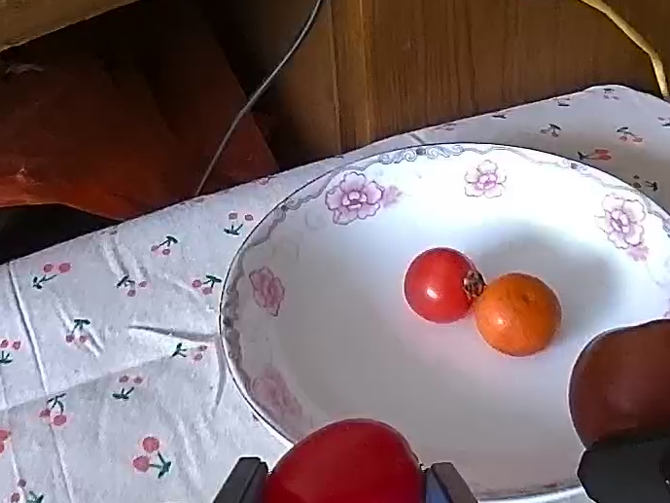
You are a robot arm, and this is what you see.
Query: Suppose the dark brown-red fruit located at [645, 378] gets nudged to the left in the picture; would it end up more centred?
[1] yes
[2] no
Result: [1] yes
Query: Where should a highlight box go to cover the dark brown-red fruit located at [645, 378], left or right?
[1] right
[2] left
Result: [1] right
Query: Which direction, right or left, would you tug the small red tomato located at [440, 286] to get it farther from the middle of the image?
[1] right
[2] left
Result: [1] right
